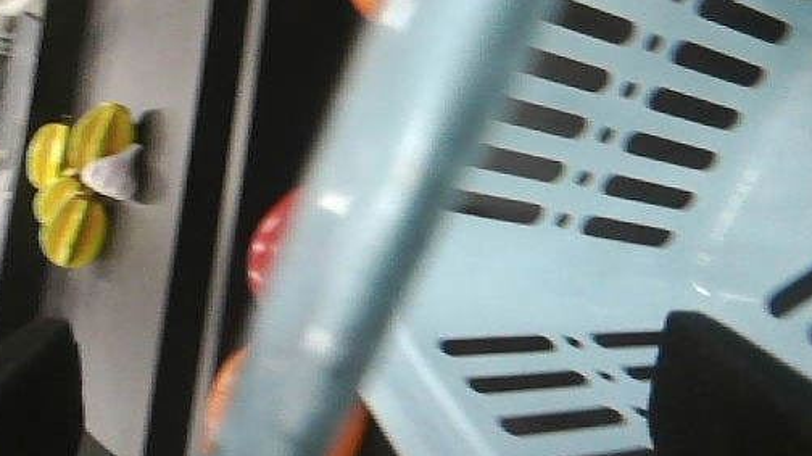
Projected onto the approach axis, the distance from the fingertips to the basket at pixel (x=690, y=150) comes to 159 mm.
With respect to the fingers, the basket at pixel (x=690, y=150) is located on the right.
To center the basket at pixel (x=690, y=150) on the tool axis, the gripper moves 115 mm right and 25 mm down.
